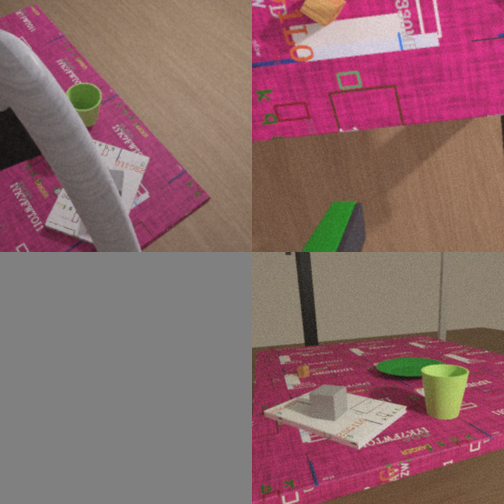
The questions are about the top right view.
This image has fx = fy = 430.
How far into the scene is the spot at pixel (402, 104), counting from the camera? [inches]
around 18.0 inches

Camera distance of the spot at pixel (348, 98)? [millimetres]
around 467 millimetres

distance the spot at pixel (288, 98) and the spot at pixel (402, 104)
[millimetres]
around 120 millimetres

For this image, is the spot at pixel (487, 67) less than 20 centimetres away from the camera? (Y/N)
N

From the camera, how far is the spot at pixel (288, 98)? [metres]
around 0.482 metres

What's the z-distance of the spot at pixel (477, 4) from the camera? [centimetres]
around 39.3 centimetres

